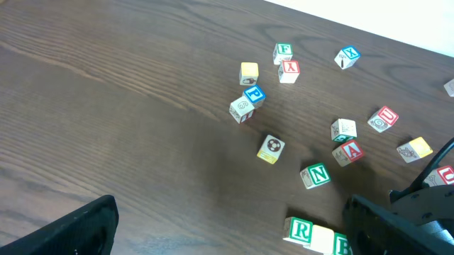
Prompt: If paper is unrolled rightward across the image from beyond both, which of the pale block seen at (242,108) or the yellow-topped block seen at (418,144) vanishes under it second?
Response: the yellow-topped block

Prompt: Would you agree or disagree that, from the camera's view, the plain-sided block seen at (272,148) is not on the gripper's left?
Response: agree

Prompt: If arms enter from the left and right edges of the photo and the nearer arm always does the grasp, should the left arm take the yellow-topped block seen at (418,144)?
Response: no

Prompt: To measure how far the plain-sided block seen at (272,148) is from the gripper, holding the tape's zero end at the gripper, which way would the tape run as seen from the camera, right or left?
Response: right

